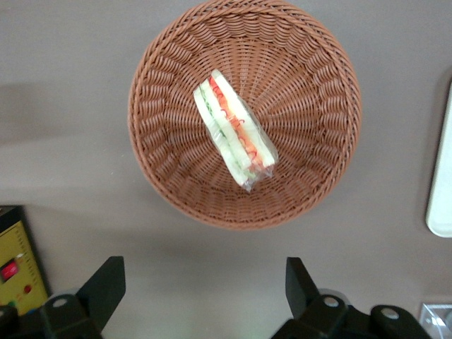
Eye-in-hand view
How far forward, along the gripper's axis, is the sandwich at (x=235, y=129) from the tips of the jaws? 15.7 cm
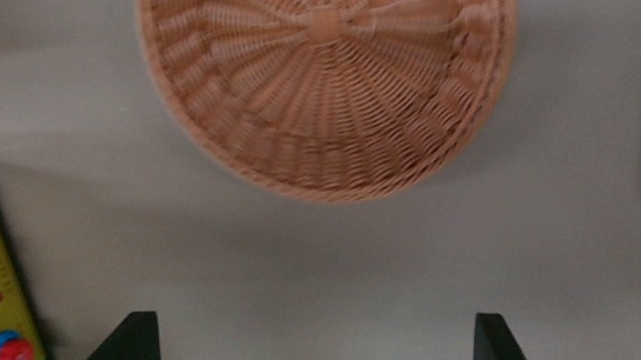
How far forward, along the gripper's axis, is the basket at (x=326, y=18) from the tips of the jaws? 30.7 cm
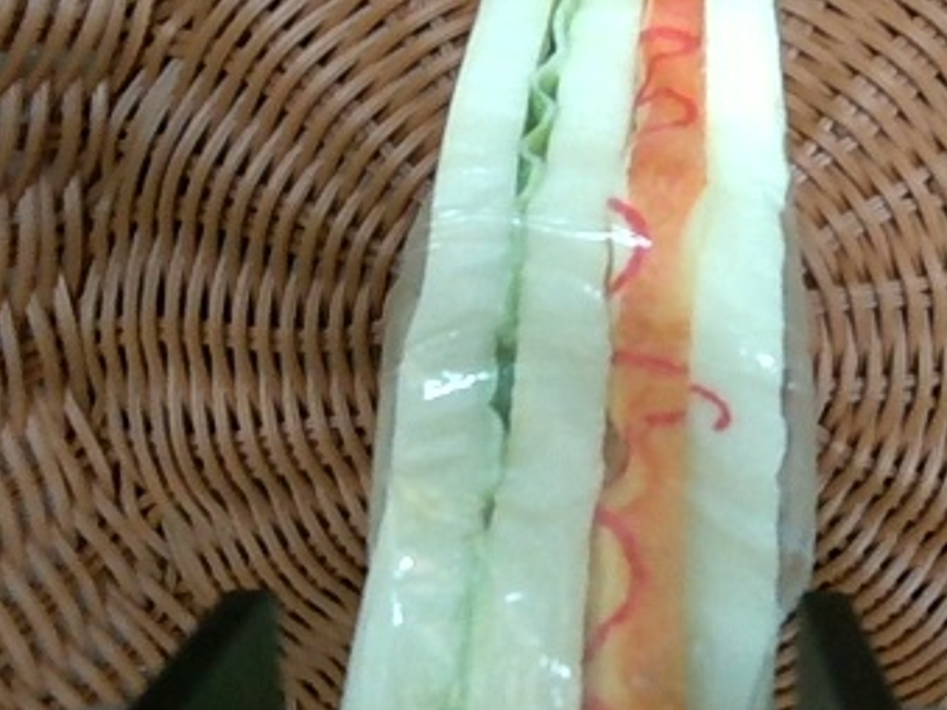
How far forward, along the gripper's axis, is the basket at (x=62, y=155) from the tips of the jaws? 5.5 cm
